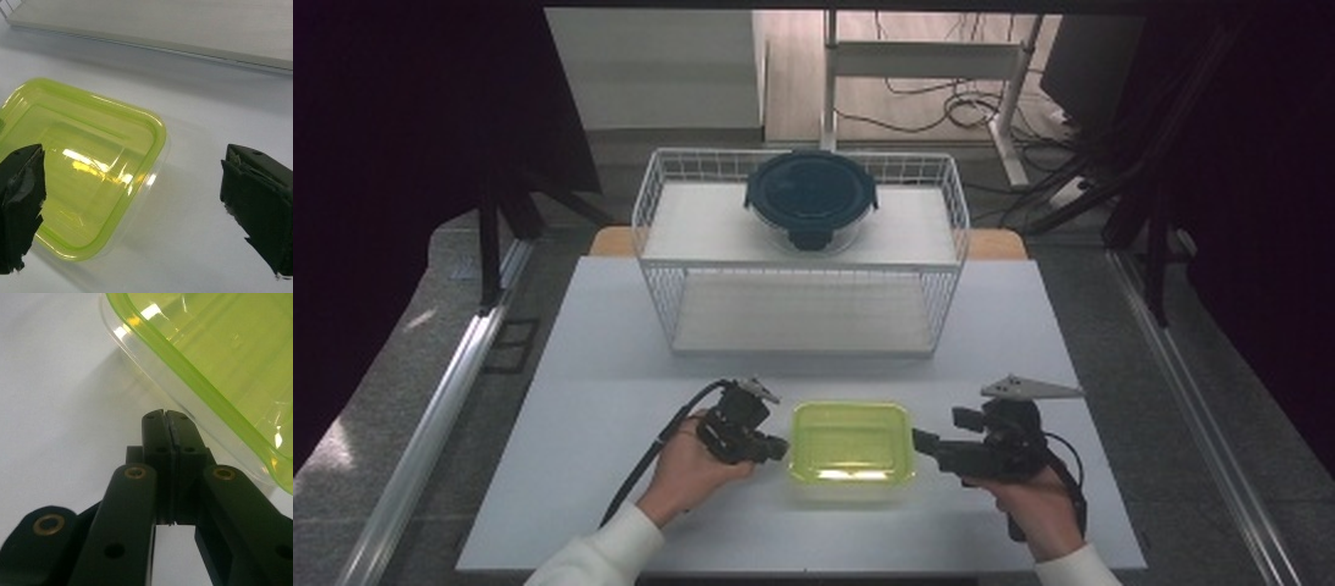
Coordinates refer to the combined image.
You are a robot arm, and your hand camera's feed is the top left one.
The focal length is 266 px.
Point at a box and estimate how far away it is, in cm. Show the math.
Location: (66, 165)
Edges: (1, 105), (137, 209)
Apparent size = sqrt((137 - 1)^2 + (209 - 105)^2) = 171 px
True size: about 15.2 cm
Depth = focal length * true size / apparent size = 266 * 15.2 / 171 = 23.6 cm
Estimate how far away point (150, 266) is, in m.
0.181
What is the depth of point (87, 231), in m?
0.206
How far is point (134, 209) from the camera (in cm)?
20.5
